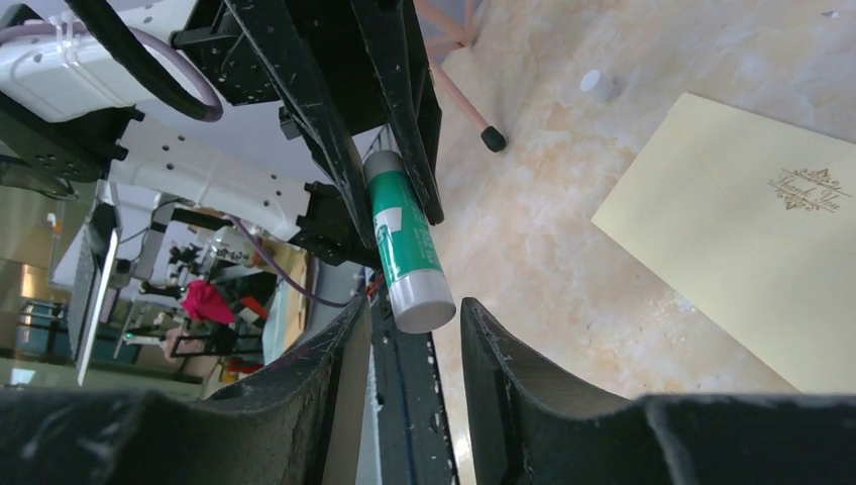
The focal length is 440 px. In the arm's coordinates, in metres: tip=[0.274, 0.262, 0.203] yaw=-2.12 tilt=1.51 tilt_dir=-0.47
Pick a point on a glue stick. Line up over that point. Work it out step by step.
Glue stick: at (420, 293)
Going straight down, the gripper lands at: (693, 395)
Gap right in the picture: about 0.016 m, ignoring height (the point only appears left of the landing spot because of the viewpoint)
Gap up in the picture: about -0.005 m, ignoring height (the point only appears above the landing spot because of the viewpoint)
Picture right, in the arm's axes = (cos(yaw), sin(yaw)) = (cos(-2.12), sin(-2.12)) = (-0.522, -0.853)
Picture up, in the arm's axes = (-sin(yaw), cos(yaw)) = (0.853, -0.522)
Move = gap right * picture right + gap up * picture up = 0.016 * (-0.522, -0.853) + (-0.005) * (0.853, -0.522) = (-0.013, -0.011) m
New position = tip + move = (0.274, 0.262) + (-0.013, -0.011) = (0.261, 0.251) m
Distance to move = sqrt((-0.013)^2 + (-0.011)^2) = 0.017 m
Lined up to begin with (within 0.02 m)? 0.017 < 0.02, so yes
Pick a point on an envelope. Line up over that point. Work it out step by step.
Envelope: at (726, 209)
Going straight down, the gripper lands at: (693, 395)
Gap right in the picture: about 0.056 m
Gap up in the picture: about 0.095 m
Picture right, in the arm's axes = (cos(yaw), sin(yaw)) = (cos(-2.12), sin(-2.12)) = (-0.522, -0.853)
Picture up, in the arm's axes = (-sin(yaw), cos(yaw)) = (0.853, -0.522)
Move = gap right * picture right + gap up * picture up = 0.056 * (-0.522, -0.853) + 0.095 * (0.853, -0.522) = (0.052, -0.097) m
New position = tip + move = (0.274, 0.262) + (0.052, -0.097) = (0.326, 0.165) m
Distance to move = sqrt(0.052^2 + (-0.097)^2) = 0.110 m
Lined up to begin with (within 0.02 m)? 0.110 >= 0.02, so no
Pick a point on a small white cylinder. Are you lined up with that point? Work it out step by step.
Small white cylinder: at (596, 85)
Going straight down, the gripper lands at: (693, 395)
Gap right in the picture: about 0.017 m, ignoring height (the point only appears left of the landing spot because of the viewpoint)
Gap up in the picture: about 0.242 m
Picture right, in the arm's axes = (cos(yaw), sin(yaw)) = (cos(-2.12), sin(-2.12)) = (-0.522, -0.853)
Picture up, in the arm's axes = (-sin(yaw), cos(yaw)) = (0.853, -0.522)
Move = gap right * picture right + gap up * picture up = 0.017 * (-0.522, -0.853) + 0.242 * (0.853, -0.522) = (0.198, -0.141) m
New position = tip + move = (0.274, 0.262) + (0.198, -0.141) = (0.472, 0.121) m
Distance to move = sqrt(0.198^2 + (-0.141)^2) = 0.243 m
Lined up (within 0.02 m)? 0.243 >= 0.02, so no
